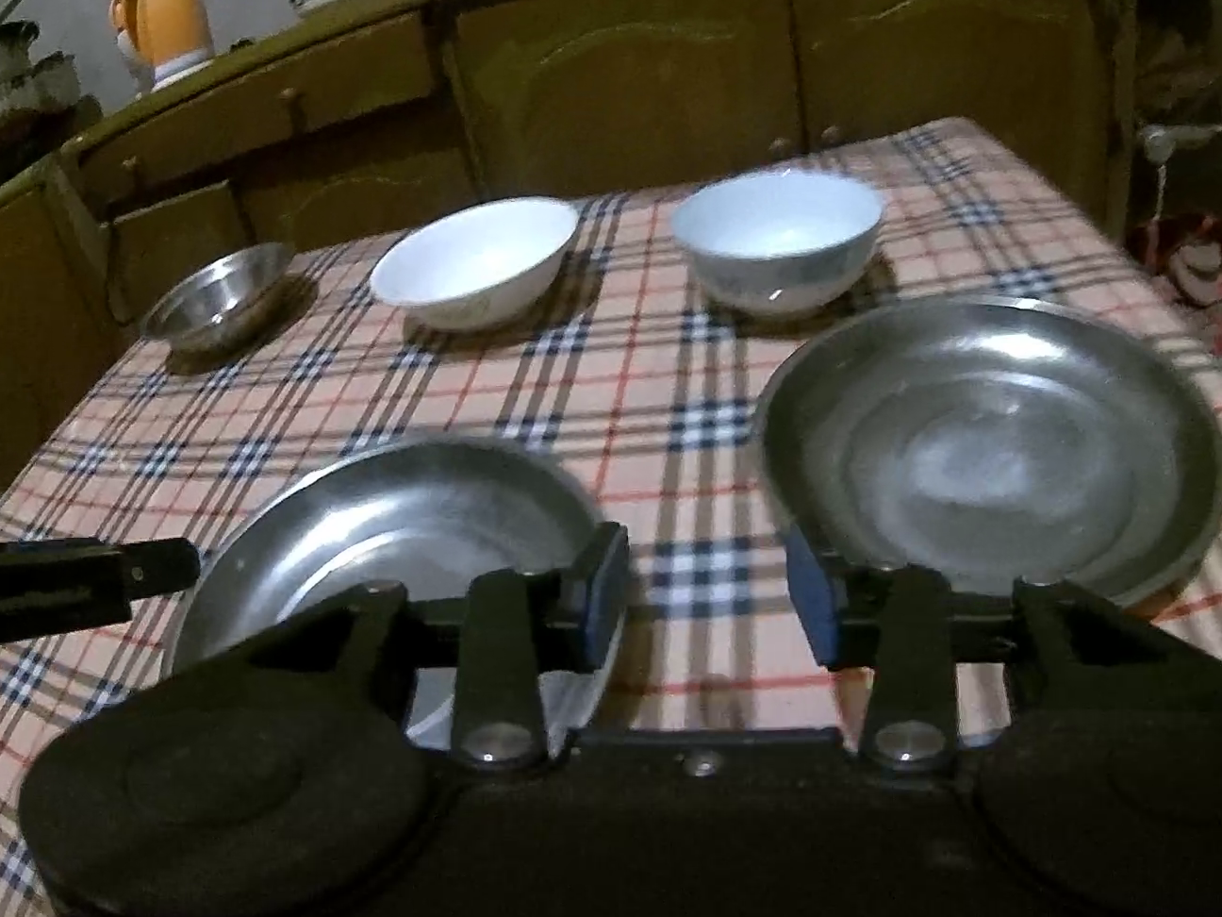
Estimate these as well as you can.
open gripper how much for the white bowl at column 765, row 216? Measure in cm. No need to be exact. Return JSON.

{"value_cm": 10}

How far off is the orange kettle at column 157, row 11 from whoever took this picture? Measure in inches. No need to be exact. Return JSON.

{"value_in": 29}

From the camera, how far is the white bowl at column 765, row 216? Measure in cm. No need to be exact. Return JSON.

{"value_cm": 45}

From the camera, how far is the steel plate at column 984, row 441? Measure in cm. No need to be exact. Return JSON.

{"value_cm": 30}

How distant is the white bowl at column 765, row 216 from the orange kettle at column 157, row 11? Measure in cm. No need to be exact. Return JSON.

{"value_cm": 104}

